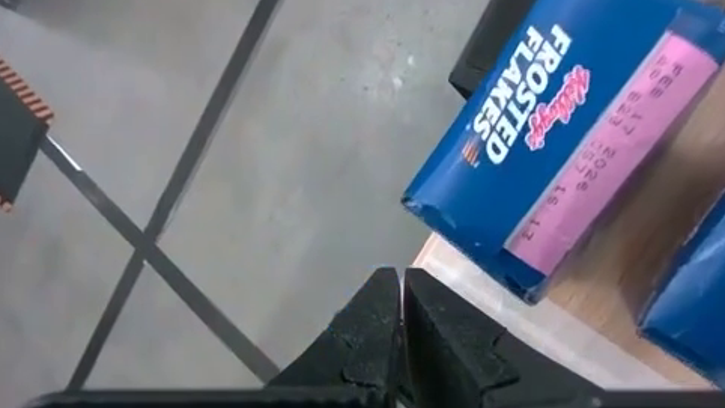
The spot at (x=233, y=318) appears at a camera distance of 147cm.
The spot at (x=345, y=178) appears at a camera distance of 134cm.
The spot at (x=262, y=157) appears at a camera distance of 147cm.
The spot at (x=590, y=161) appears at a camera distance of 10cm.
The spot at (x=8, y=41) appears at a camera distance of 213cm.
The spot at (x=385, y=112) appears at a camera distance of 130cm.
